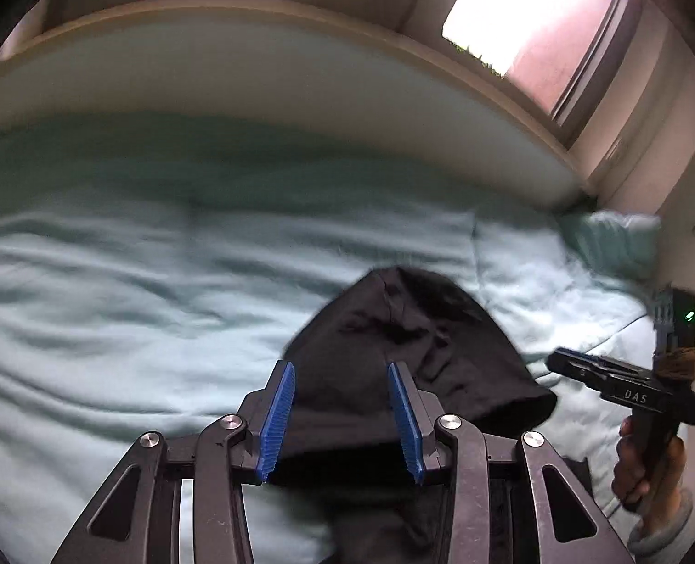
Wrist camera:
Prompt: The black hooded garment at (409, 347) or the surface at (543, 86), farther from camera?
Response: surface at (543, 86)

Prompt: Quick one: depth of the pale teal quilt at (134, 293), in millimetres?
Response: 178

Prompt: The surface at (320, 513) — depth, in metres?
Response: 0.149

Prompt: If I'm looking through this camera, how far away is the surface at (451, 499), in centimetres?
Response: 4.6

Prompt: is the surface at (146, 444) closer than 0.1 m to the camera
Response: Yes.

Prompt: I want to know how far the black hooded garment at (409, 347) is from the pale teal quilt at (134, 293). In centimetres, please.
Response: 23.5

